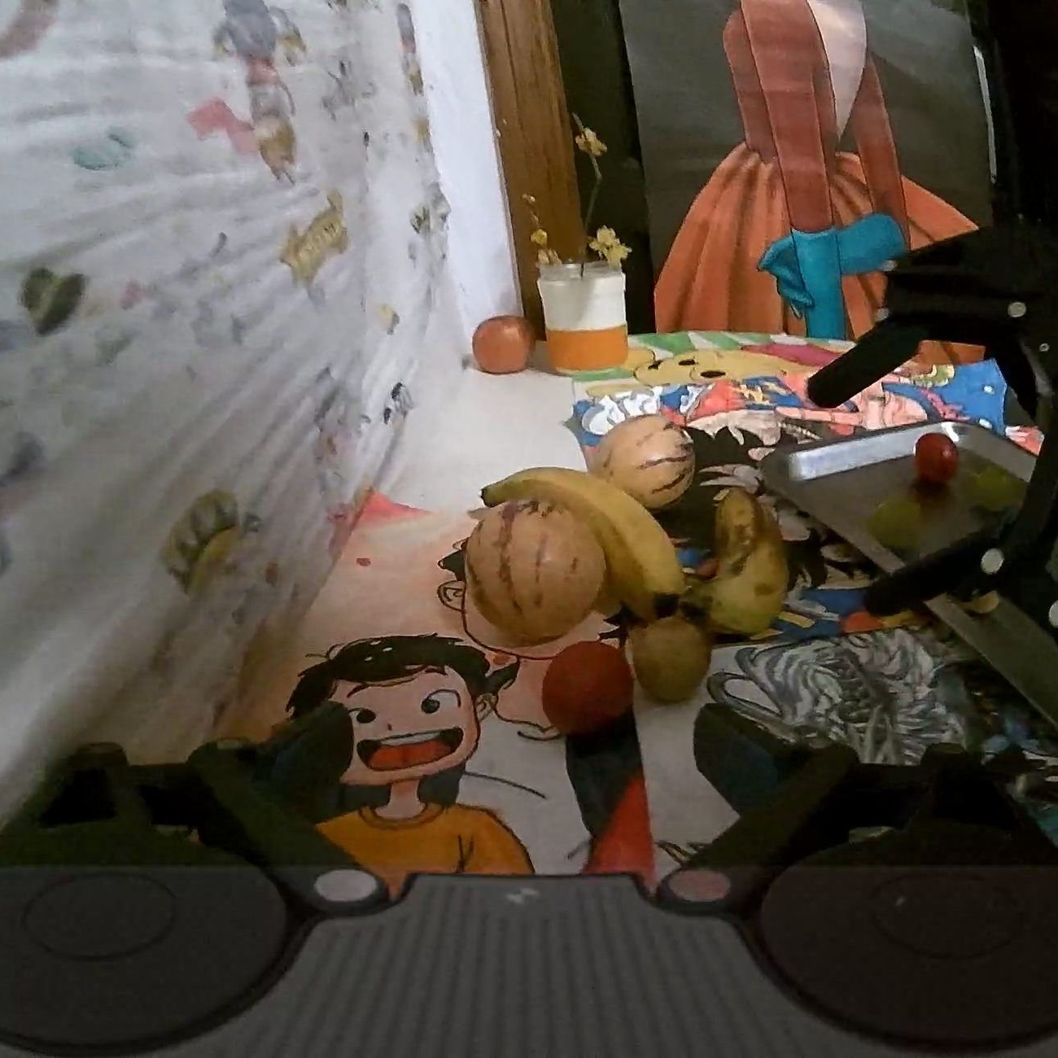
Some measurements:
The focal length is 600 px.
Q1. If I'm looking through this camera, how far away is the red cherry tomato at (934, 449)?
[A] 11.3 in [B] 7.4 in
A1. A

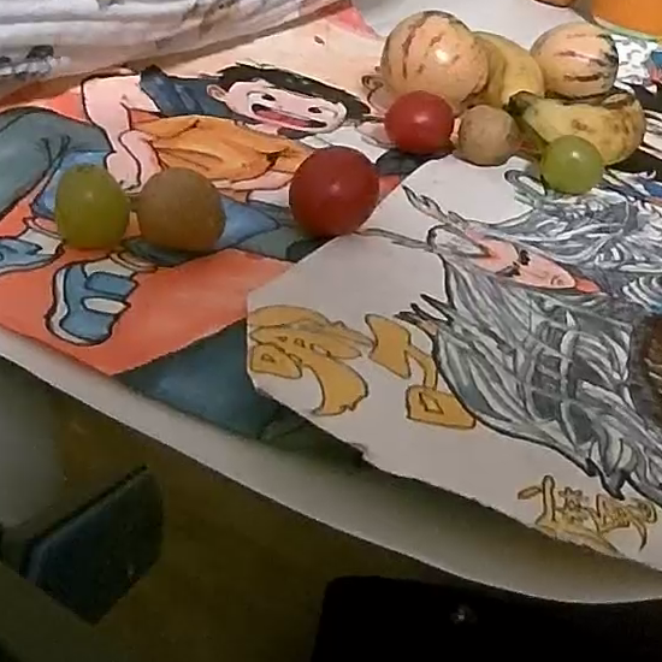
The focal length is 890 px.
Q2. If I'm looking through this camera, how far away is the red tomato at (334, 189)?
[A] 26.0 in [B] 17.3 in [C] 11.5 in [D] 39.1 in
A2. C

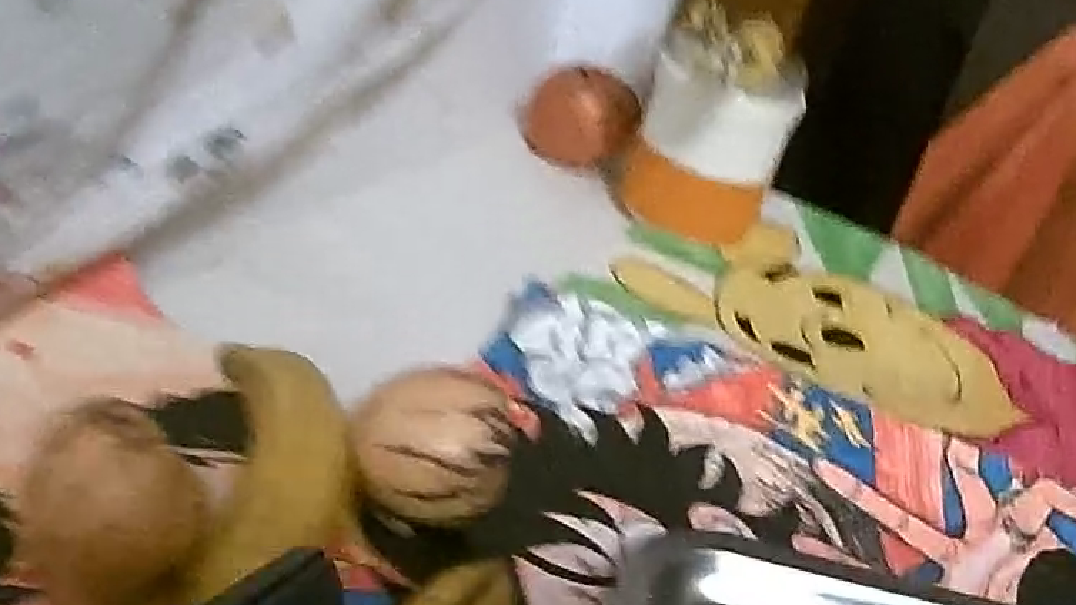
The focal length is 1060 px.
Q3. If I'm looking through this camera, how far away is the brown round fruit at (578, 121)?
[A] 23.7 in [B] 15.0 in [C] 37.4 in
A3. A

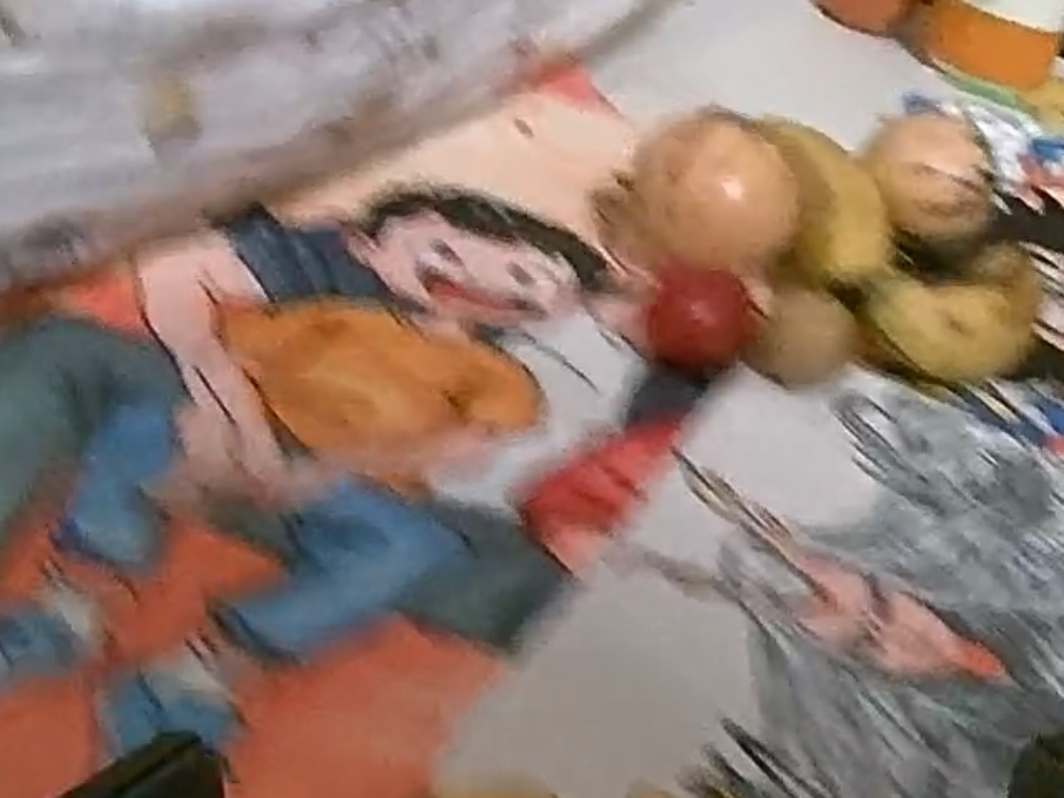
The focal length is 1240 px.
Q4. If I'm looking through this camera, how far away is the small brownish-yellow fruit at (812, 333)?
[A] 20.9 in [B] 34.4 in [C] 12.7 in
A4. C

